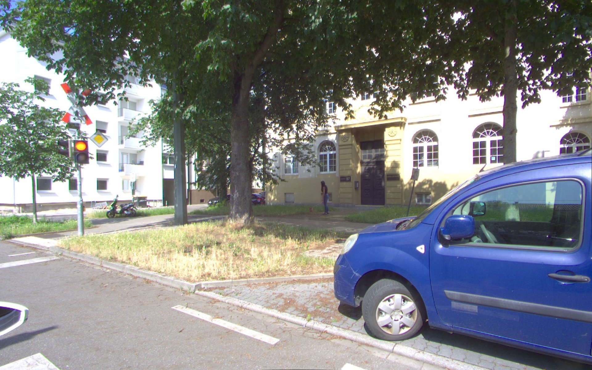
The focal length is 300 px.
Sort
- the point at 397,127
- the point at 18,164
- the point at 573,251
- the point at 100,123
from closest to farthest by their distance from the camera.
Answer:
the point at 573,251 < the point at 18,164 < the point at 397,127 < the point at 100,123

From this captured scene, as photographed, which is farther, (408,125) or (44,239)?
(408,125)

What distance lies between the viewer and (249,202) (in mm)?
9961

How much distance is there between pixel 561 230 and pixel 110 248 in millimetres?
7983

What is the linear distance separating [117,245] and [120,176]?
96.4 feet

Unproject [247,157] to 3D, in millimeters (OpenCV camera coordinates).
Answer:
(-1615, -1067, 10011)

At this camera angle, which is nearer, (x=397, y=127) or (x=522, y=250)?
(x=522, y=250)

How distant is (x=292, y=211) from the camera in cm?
1603

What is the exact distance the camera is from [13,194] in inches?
1003

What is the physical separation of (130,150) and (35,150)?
71.3ft

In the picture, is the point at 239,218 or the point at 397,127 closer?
the point at 239,218

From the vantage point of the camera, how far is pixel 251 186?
10249 millimetres

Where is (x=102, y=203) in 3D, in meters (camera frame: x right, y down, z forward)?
(-18.85, 1.15, 29.46)

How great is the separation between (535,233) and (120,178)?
35800 millimetres

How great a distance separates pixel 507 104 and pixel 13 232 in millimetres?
14898

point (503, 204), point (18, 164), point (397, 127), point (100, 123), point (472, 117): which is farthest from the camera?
point (100, 123)

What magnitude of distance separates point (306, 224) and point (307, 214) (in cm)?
409

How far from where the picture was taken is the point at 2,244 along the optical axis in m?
8.96

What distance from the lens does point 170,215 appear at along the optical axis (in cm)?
1670

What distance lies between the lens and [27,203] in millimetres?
25469

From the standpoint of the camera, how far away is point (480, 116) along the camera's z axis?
16.7 m

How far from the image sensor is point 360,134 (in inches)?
822

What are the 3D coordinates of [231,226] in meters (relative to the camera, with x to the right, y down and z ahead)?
(-2.01, 1.08, 9.45)
